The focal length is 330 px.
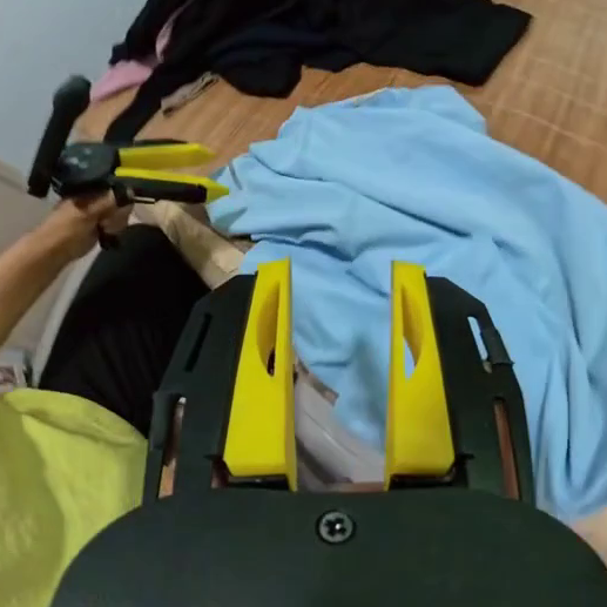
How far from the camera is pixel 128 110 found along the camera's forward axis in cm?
64.3

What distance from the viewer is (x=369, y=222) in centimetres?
27.0

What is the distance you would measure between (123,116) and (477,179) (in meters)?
0.785

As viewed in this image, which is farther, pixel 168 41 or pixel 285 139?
pixel 168 41

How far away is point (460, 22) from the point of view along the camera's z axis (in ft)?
1.009

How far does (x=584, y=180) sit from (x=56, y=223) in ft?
1.854

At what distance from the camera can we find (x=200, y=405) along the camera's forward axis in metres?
0.075

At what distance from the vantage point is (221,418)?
0.072 metres

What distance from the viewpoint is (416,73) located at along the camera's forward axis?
13.31 inches

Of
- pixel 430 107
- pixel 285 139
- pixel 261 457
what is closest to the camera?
pixel 261 457

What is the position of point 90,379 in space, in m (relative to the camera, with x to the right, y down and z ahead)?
(-0.278, 0.102, 0.377)

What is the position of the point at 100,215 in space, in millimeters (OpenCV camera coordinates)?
(-237, -95, 332)

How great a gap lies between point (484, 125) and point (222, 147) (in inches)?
14.34

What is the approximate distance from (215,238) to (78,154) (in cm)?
19.9

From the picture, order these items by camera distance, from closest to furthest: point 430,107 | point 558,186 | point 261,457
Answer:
point 261,457 < point 558,186 < point 430,107

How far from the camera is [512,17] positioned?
27.4cm

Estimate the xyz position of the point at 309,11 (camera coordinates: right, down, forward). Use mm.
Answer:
(-5, -445, 378)

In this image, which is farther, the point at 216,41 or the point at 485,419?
the point at 216,41

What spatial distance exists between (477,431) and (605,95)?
17.04 inches

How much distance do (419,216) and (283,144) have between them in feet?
0.611

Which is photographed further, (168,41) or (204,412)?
(168,41)

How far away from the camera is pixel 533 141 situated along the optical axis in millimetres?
256

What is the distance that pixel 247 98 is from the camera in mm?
467
